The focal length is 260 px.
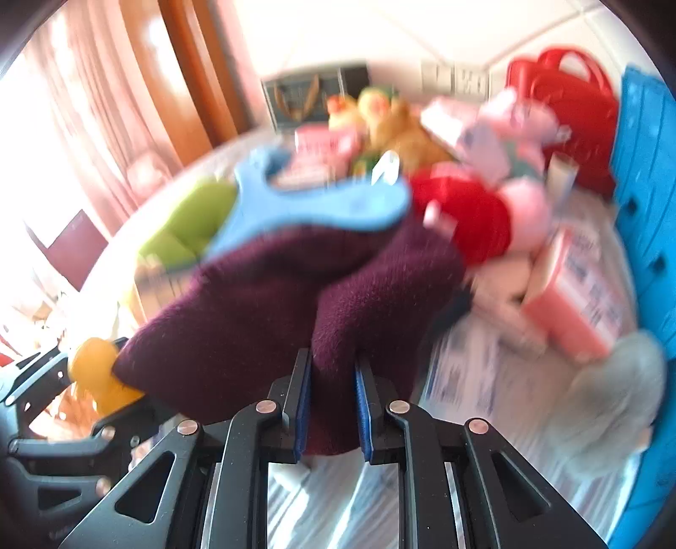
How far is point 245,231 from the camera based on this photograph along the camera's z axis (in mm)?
229

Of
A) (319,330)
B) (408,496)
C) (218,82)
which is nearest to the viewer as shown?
(408,496)

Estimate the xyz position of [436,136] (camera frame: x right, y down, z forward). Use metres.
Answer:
(0.124, -0.183, 0.258)

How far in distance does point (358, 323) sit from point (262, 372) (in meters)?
0.057

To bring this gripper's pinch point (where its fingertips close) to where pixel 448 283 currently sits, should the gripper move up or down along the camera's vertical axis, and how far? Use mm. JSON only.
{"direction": "up", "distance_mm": 39}

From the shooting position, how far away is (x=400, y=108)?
0.284 metres

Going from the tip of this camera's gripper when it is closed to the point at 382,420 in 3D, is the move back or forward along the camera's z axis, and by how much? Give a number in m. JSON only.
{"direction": "back", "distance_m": 0.057}

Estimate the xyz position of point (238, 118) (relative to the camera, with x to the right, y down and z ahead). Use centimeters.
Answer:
(-33.5, -59.5, 73.1)

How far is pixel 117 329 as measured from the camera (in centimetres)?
29.5

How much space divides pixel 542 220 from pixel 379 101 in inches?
16.34

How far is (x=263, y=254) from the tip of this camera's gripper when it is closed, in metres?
0.073

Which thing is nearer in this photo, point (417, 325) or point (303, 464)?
point (417, 325)

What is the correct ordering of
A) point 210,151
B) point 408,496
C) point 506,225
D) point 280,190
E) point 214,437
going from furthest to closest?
point 210,151, point 280,190, point 506,225, point 214,437, point 408,496

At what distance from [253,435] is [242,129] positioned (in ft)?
3.214

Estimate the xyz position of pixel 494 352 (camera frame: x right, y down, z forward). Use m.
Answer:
(0.128, 0.052, 0.175)

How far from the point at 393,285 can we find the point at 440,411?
0.101 metres

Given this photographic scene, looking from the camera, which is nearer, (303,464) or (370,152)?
(303,464)

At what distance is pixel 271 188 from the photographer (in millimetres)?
254

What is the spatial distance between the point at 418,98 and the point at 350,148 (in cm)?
37.9

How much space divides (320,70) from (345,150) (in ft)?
1.112

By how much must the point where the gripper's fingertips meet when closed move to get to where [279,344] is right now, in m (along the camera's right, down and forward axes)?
(-0.029, -0.007, 0.003)

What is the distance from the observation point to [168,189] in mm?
587

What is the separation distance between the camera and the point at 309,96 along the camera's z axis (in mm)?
508

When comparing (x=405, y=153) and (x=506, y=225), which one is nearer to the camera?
(x=506, y=225)

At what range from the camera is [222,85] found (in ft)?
2.001

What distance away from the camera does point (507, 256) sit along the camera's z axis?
0.219 m

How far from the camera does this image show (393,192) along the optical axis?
7.06 inches
